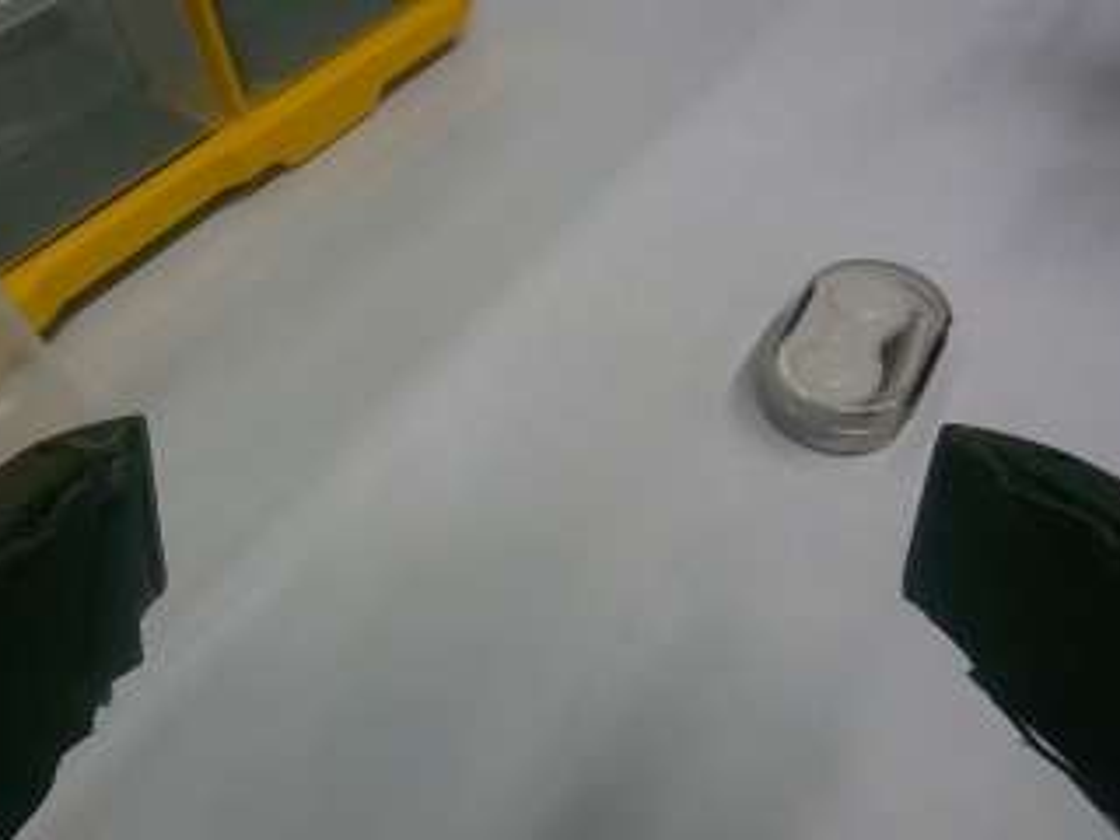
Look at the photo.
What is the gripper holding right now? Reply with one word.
Nothing

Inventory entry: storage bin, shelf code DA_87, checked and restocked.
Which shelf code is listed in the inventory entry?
The listed shelf code is DA_87.

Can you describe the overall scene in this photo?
A pale, plain surface fills most of the view, with a small clear rounded object resting on it toward the right. Part of a yellow-framed container with see-through panels shows at the top left. Two dark gripper fingers reach in from the left and right edges.

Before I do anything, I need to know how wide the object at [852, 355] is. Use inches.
About 1.7 inches

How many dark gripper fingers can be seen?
Two fingers

